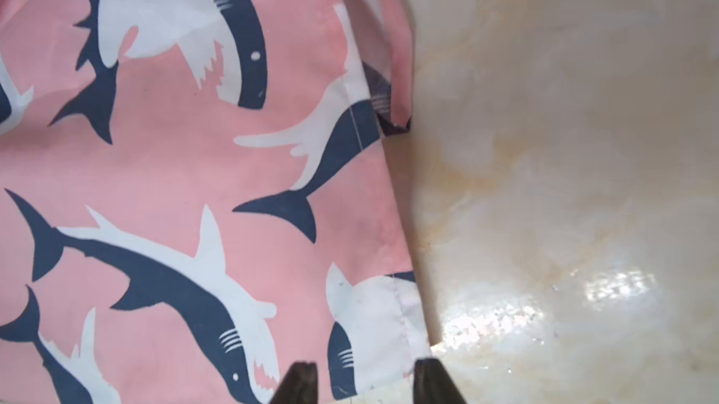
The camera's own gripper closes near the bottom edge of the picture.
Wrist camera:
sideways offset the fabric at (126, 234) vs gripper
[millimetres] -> My estimate is 123mm to the left.
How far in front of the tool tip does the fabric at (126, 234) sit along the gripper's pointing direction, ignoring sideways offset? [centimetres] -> Approximately 9.2cm.
